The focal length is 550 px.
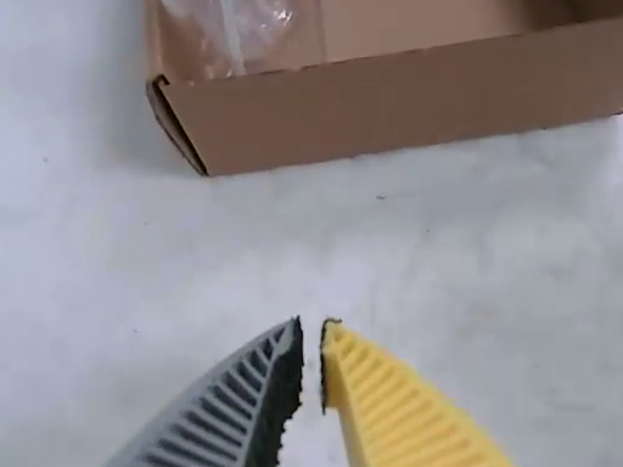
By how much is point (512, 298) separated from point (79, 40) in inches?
7.42

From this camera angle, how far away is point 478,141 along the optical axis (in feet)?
0.620

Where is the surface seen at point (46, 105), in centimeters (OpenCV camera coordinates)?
(-9.8, -4.8, 21.1)

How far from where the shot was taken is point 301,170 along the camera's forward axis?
190 millimetres

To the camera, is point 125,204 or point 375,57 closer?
point 375,57

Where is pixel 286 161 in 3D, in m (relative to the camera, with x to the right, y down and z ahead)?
(-0.008, -0.024, 0.186)

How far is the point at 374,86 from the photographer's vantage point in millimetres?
156

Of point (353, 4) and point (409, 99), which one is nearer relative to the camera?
point (409, 99)

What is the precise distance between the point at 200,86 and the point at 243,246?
0.055 metres

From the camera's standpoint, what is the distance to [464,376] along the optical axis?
159 millimetres

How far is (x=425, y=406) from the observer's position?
0.331 ft

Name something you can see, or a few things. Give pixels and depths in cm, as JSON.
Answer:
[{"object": "box", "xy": [413, 102], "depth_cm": 16.5}]

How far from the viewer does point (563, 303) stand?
166mm

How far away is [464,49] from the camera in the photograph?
0.481 ft

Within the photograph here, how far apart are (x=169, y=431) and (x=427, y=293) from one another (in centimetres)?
9.8

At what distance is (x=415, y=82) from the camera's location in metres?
0.156

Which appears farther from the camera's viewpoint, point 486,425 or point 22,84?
point 22,84

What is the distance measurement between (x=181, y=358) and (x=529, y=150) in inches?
5.28
